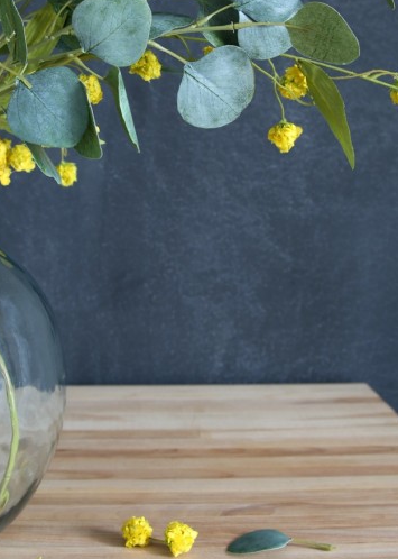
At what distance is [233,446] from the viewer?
99 centimetres

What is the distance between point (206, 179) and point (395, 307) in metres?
0.33

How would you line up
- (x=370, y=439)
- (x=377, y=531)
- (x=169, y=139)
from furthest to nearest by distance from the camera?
(x=169, y=139) → (x=370, y=439) → (x=377, y=531)

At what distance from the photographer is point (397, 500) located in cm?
85

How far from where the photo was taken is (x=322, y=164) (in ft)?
4.00

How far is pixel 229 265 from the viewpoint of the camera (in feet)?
4.06

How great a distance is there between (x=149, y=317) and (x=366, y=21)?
51 cm

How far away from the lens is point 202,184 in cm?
122

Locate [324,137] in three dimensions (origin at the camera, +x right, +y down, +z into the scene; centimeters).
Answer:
(18, -20, 121)

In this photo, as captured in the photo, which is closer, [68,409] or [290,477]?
[290,477]

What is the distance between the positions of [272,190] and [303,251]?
10 centimetres

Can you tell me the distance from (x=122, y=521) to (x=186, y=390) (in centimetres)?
43

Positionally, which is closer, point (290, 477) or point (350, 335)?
point (290, 477)

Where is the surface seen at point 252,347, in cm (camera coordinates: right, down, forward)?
(8, 10, 126)

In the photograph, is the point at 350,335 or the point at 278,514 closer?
the point at 278,514

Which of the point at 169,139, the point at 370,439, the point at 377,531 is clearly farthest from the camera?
the point at 169,139

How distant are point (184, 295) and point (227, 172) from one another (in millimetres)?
187

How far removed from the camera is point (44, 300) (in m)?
0.71

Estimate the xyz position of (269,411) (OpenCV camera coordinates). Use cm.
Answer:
(9, 17, 112)

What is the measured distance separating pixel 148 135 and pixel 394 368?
0.50m

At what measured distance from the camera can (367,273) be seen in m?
1.25

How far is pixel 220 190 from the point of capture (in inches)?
48.0

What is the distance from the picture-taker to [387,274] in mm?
1251
